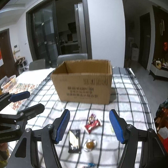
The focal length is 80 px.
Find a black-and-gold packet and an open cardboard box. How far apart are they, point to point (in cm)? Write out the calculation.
Black-and-gold packet: at (74, 141), depth ≈ 21.7 cm
Open cardboard box: at (83, 81), depth ≈ 27.5 cm
Gap in the image plane ≈ 20.0 cm
Depth gap = 27.5 − 21.7 = 5.8 cm
Straight-line distance = √(gap in the image plane² + depth gap²) = √(20.0² + 5.8²) = 20.8 cm
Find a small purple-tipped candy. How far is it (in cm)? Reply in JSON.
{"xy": [92, 118], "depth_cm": 27.3}
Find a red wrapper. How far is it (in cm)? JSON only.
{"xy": [92, 126], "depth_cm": 25.0}
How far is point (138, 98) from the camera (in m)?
0.345
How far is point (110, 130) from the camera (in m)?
0.244
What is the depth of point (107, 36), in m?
1.104
